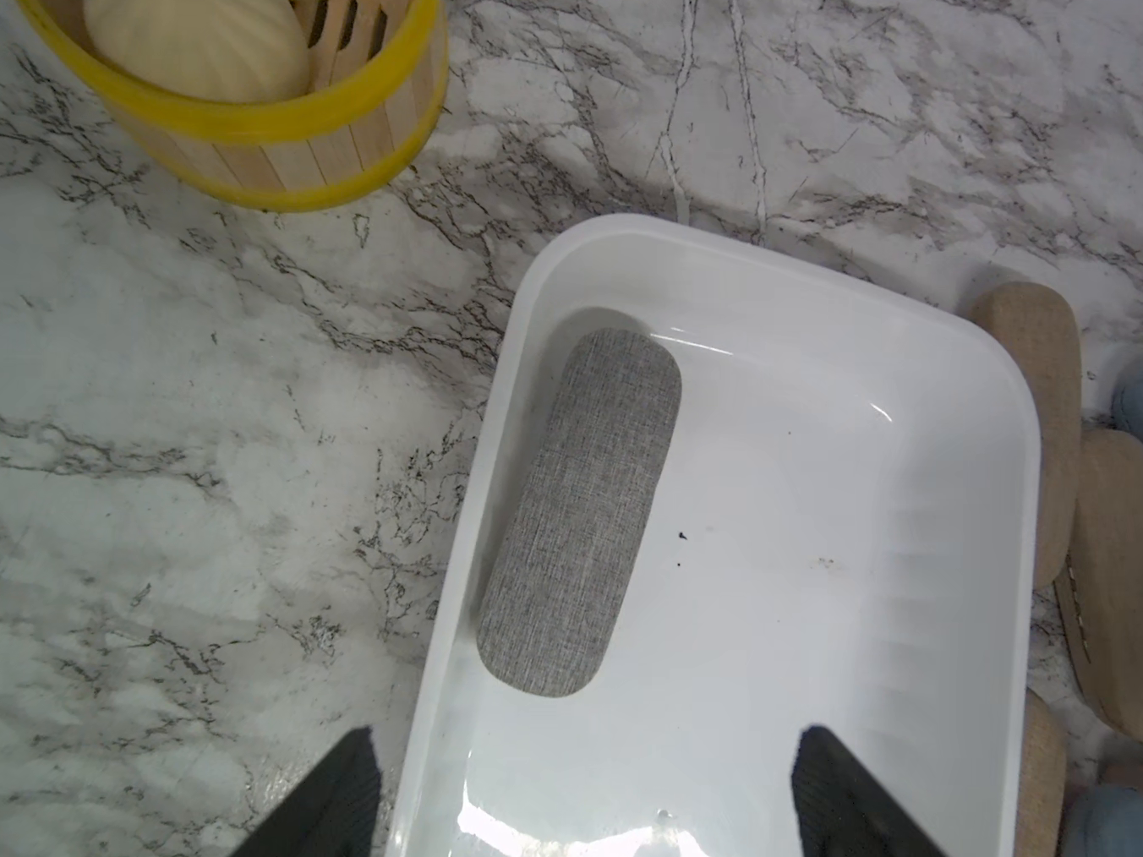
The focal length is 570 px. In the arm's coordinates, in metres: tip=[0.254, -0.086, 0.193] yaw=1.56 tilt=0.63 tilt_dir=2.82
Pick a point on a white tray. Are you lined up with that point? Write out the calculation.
White tray: at (800, 578)
Where the gripper would land if lowered straight down: (494, 606)
Error right in the picture ~ 0.162 m
Error up in the picture ~ 0.004 m
Picture right, in the arm's axes = (cos(yaw), sin(yaw)) = (cos(1.56), sin(1.56)) = (0.011, 1.000)
Picture up, in the arm's axes = (-sin(yaw), cos(yaw)) = (-1.000, 0.011)
Move = error right * picture right + error up * picture up = 0.162 * (0.011, 1.000) + 0.004 * (-1.000, 0.011) = (-0.002, 0.162) m
Target = tip + move = (0.254, -0.086) + (-0.002, 0.162) = (0.252, 0.076) m
Distance to move = sqrt((-0.002)**2 + 0.162**2) = 0.162 m
Lined up (within 0.02 m)? 0.162 >= 0.02, so no
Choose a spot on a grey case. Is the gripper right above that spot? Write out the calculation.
Grey case: at (578, 508)
Where the gripper would land if lowered straight down: (494, 606)
Error right in the picture ~ 0.035 m
Error up in the picture ~ 0.038 m
Picture right, in the arm's axes = (cos(yaw), sin(yaw)) = (cos(1.56), sin(1.56)) = (0.011, 1.000)
Picture up, in the arm's axes = (-sin(yaw), cos(yaw)) = (-1.000, 0.011)
Move = error right * picture right + error up * picture up = 0.035 * (0.011, 1.000) + 0.038 * (-1.000, 0.011) = (-0.038, 0.035) m
Target = tip + move = (0.254, -0.086) + (-0.038, 0.035) = (0.216, -0.051) m
Distance to move = sqrt((-0.038)**2 + 0.035**2) = 0.052 m
Lined up (within 0.02 m)? 0.052 >= 0.02, so no
